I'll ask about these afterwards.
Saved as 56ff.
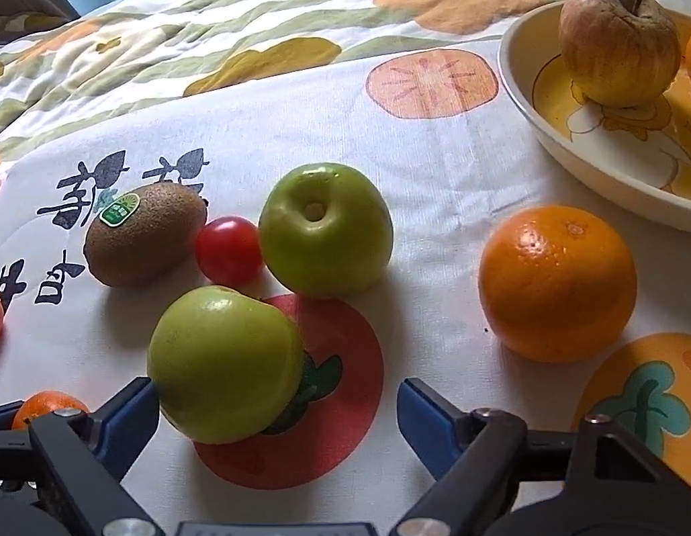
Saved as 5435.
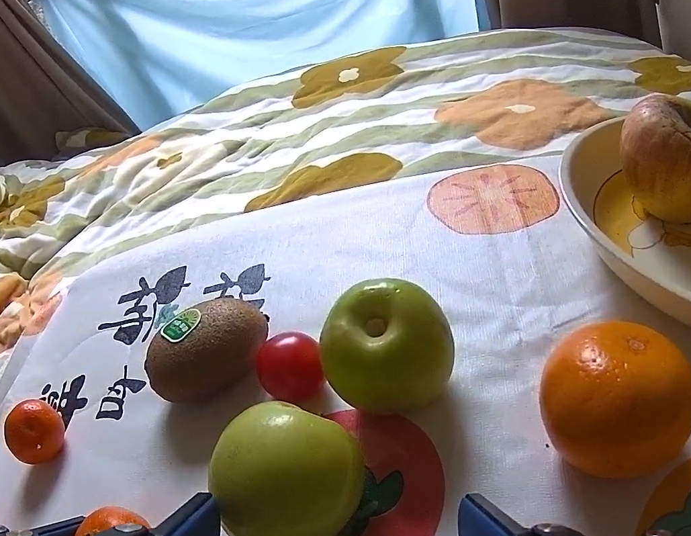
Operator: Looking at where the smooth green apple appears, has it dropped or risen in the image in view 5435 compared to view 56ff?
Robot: Dropped
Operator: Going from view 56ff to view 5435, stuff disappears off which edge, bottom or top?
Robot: Bottom
